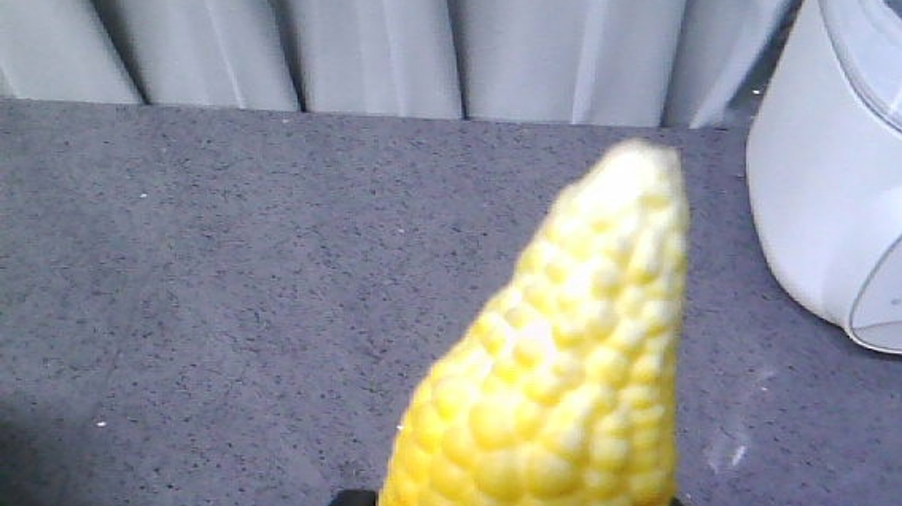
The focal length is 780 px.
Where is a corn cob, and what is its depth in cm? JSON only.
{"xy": [525, 497], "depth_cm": 9.1}
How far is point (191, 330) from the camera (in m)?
0.503
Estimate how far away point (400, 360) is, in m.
0.498
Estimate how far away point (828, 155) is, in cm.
43.7
